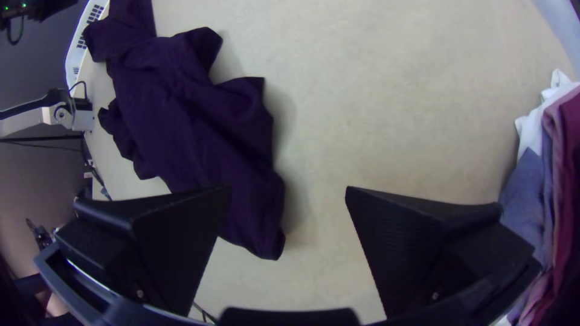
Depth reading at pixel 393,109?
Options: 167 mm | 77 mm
167 mm
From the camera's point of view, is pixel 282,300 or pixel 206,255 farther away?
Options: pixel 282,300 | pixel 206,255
pixel 282,300
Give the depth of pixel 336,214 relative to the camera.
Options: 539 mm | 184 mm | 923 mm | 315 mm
184 mm
